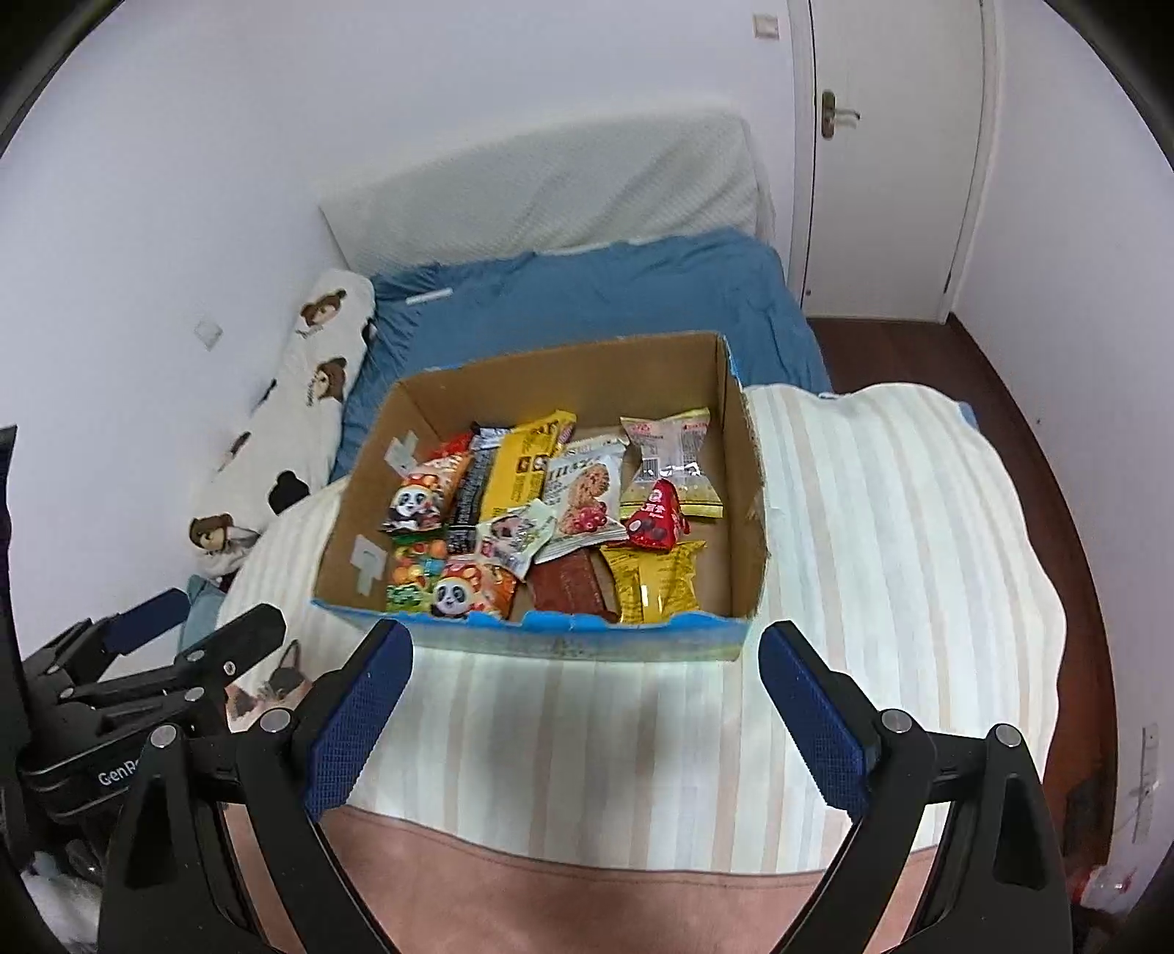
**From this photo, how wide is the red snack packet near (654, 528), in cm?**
3.7 centimetres

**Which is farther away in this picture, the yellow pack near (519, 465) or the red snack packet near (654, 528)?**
the yellow pack

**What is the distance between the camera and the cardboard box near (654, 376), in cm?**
41.5 centimetres

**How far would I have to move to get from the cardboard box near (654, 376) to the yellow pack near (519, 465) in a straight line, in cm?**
15.4 centimetres

